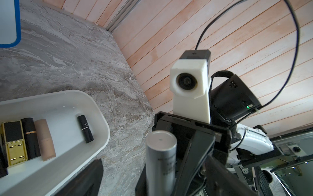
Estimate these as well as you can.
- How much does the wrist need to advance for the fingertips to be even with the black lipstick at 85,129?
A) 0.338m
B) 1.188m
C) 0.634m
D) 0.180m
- D
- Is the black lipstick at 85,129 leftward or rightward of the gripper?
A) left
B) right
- A
